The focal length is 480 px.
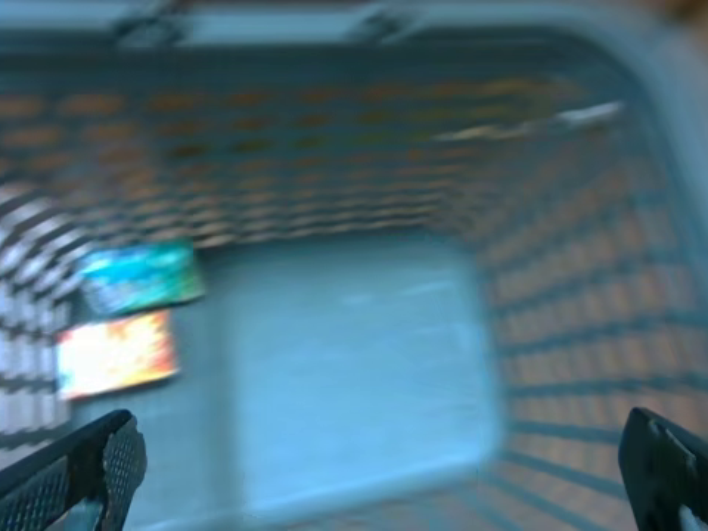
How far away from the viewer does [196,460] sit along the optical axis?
386 mm

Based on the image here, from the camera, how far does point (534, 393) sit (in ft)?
1.226

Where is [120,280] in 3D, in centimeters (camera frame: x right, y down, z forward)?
(-17.7, 1.2, 37.4)

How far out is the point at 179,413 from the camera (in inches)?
15.56

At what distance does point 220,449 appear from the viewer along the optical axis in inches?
15.40

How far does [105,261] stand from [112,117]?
0.156 metres

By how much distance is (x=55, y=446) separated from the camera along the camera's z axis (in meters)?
0.079

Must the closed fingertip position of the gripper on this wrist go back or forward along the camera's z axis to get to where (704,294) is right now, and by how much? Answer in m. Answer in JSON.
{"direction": "forward", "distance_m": 0.132}

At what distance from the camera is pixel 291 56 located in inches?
9.36

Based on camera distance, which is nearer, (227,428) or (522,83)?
(522,83)

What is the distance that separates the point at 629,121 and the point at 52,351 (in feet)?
1.369

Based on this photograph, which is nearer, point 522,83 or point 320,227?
point 522,83

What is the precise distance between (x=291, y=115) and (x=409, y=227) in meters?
0.195

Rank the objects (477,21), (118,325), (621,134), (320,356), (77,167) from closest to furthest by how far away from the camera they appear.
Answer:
(477,21) < (621,134) < (77,167) < (118,325) < (320,356)

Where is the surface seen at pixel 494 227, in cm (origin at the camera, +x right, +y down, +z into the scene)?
(11.9, -3.2, 39.8)

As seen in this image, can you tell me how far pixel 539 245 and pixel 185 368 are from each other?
30.1cm

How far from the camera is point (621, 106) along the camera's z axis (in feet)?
0.846

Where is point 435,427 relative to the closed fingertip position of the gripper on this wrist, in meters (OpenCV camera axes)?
(0.067, 0.107, 0.318)

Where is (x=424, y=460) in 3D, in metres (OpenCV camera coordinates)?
(0.060, 0.166, 0.404)

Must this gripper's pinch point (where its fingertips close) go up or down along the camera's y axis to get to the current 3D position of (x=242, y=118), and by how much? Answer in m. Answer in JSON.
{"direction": "up", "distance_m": 0.116}

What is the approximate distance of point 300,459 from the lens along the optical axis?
1.298 feet

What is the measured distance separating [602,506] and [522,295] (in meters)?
0.157

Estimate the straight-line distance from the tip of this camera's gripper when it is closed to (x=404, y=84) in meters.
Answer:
0.218

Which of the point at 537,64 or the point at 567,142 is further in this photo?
the point at 567,142

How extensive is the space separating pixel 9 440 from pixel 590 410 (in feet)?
1.221

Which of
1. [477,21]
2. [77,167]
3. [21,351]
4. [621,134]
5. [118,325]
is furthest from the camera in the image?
[118,325]

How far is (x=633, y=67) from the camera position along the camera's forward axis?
0.809 feet
